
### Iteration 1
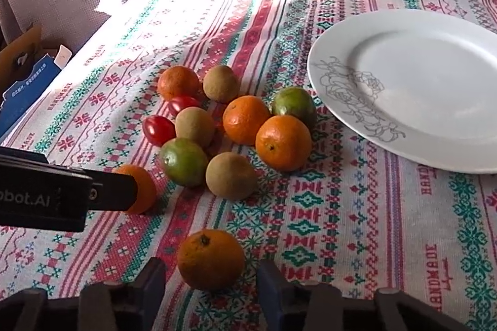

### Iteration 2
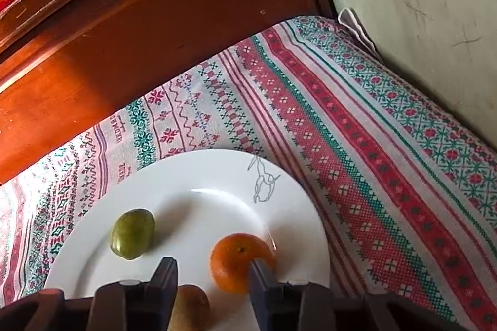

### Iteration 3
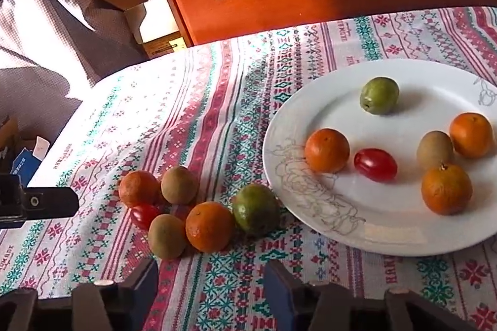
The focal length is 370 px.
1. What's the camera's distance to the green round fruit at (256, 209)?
About 8.7 inches
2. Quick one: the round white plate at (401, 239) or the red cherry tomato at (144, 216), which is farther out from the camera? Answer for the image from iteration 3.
The red cherry tomato
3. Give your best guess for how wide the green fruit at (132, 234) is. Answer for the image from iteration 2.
About 1.1 inches
